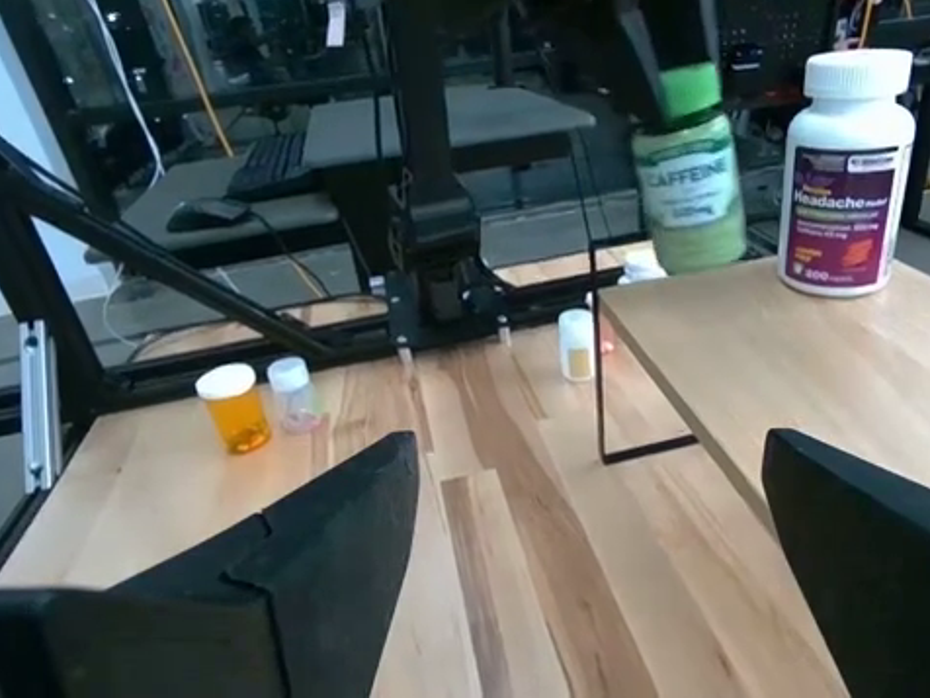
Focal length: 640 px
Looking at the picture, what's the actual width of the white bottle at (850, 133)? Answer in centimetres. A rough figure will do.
6
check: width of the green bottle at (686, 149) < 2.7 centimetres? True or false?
False
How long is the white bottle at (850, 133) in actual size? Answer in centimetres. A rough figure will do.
13
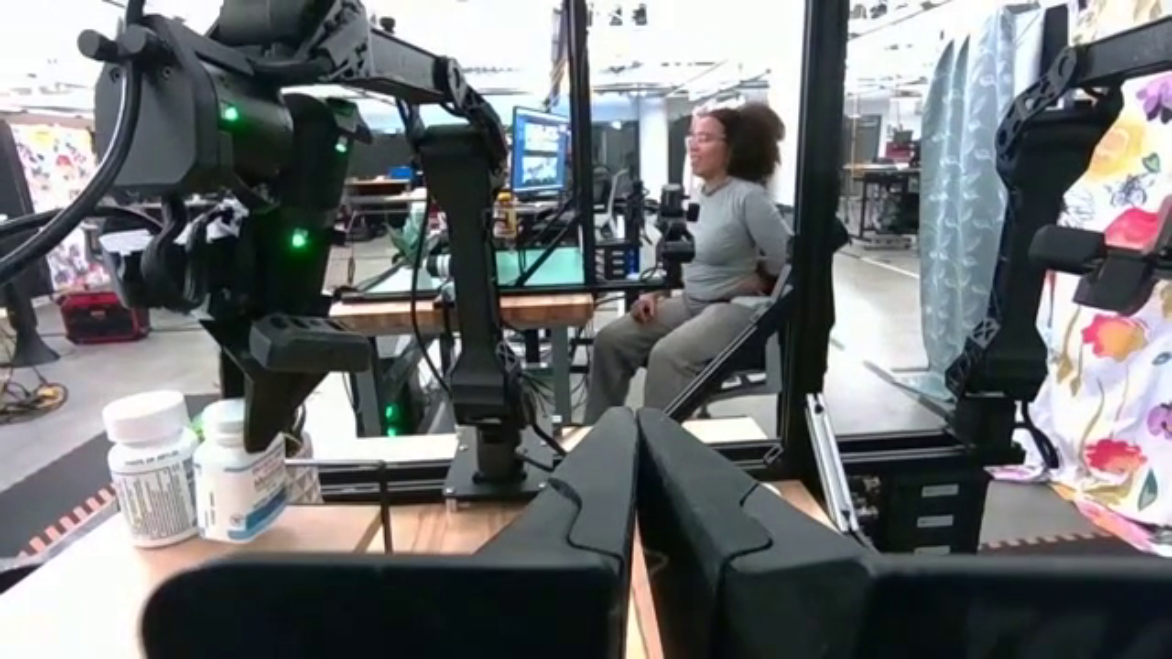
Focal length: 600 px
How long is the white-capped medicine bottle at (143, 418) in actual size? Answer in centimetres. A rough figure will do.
10
